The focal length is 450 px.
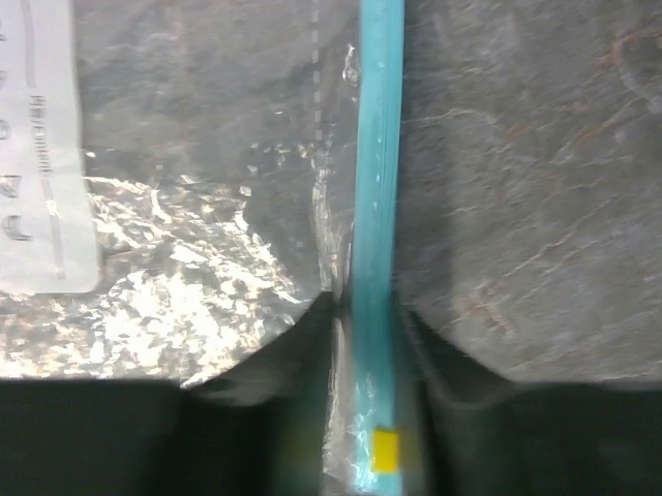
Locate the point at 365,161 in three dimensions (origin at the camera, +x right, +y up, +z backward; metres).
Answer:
(0.011, 0.028, -0.144)

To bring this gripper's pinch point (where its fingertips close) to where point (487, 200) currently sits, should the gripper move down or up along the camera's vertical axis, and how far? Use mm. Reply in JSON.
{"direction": "up", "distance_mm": 33}

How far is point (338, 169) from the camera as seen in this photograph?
0.483 ft

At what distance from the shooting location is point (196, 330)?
162mm

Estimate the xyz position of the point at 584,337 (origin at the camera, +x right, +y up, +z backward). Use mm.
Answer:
(87, -31, -146)

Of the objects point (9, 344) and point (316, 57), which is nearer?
point (316, 57)

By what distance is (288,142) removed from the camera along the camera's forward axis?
0.485 ft

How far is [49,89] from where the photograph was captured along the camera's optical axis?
154 mm

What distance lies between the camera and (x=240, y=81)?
0.480 feet

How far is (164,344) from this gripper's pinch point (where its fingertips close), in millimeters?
73

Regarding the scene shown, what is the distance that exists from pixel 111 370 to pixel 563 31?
19.1cm

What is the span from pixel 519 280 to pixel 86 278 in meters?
0.15

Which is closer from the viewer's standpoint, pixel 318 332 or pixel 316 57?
pixel 318 332

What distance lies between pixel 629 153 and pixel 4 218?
0.693ft

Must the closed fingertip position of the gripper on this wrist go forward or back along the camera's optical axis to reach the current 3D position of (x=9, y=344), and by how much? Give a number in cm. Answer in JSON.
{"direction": "forward", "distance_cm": 2.2}

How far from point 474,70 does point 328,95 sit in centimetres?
4.7

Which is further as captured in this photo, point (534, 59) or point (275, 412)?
point (534, 59)

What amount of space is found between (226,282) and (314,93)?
0.230 feet

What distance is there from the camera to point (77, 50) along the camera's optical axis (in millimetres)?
151

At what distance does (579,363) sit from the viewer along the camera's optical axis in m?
0.15

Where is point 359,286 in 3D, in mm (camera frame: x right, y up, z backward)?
(10, -13, -147)

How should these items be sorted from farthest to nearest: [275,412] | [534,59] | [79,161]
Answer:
[79,161]
[534,59]
[275,412]

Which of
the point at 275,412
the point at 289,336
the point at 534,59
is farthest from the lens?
the point at 534,59

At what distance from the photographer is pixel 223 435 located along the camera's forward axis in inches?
1.60

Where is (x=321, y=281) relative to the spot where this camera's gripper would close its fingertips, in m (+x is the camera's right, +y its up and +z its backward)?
(-0.013, 0.006, -0.005)

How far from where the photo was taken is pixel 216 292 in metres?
0.16

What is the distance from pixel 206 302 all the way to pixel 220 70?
0.08 metres
